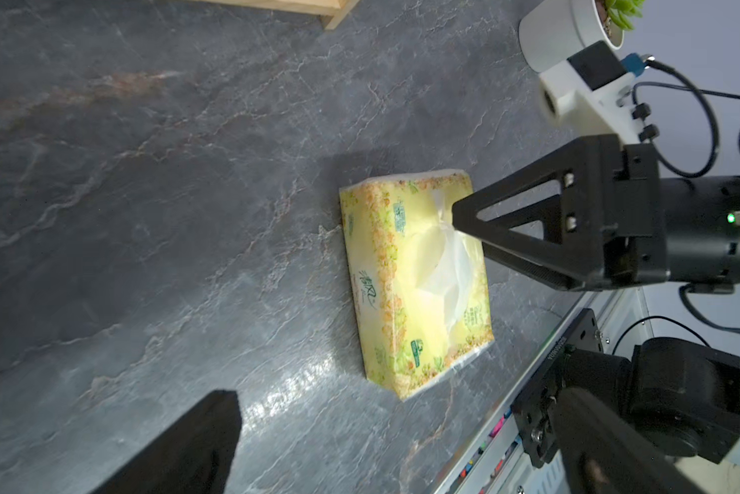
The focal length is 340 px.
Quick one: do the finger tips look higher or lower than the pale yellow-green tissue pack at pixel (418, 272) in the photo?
lower

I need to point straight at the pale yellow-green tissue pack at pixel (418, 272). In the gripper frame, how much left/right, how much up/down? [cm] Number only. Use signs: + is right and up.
1.7, -3.5

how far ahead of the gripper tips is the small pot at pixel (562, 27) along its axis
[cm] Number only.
35.1

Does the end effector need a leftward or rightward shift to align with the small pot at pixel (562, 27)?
right

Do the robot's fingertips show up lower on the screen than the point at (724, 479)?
no

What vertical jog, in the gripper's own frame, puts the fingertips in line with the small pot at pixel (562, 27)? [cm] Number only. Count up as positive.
9.4

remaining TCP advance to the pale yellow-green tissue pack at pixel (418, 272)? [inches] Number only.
4.3

